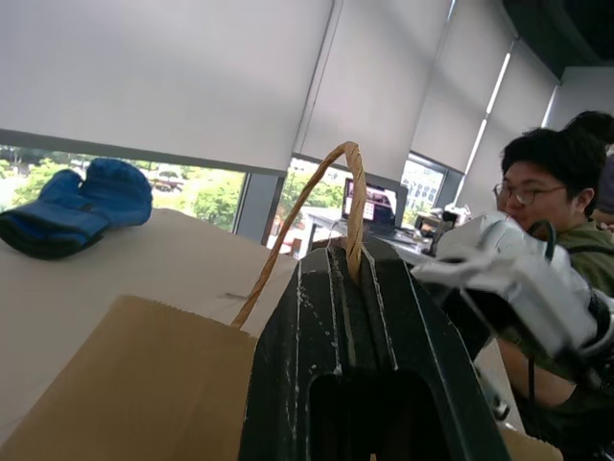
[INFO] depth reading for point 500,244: 9 in.
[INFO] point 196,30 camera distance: 40 in.
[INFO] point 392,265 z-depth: 3 in.
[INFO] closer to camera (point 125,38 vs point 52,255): Point 52,255.
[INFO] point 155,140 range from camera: 40 in.
